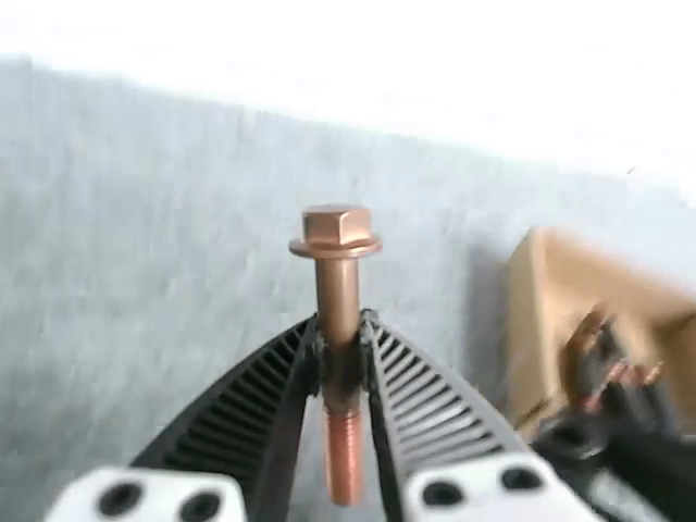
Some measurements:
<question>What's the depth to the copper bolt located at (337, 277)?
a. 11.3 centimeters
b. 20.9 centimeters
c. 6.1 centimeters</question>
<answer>a</answer>
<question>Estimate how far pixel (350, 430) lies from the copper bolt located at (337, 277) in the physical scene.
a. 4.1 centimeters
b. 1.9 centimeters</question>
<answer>a</answer>
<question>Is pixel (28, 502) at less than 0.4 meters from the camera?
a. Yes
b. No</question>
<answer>a</answer>
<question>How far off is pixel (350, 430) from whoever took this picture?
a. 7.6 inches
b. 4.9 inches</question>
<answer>b</answer>
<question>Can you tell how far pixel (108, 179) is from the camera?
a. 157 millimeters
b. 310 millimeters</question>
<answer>b</answer>
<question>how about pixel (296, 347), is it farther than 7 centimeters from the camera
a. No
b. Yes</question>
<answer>b</answer>
